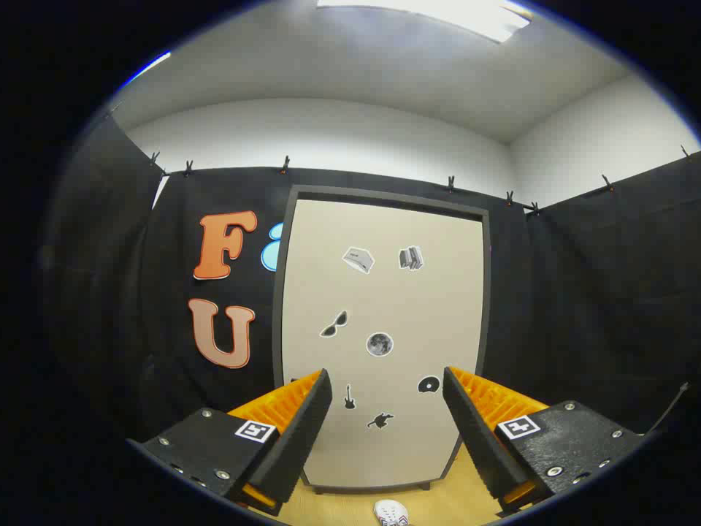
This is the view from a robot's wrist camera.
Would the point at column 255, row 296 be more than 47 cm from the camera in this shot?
yes

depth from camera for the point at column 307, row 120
~60.9 in

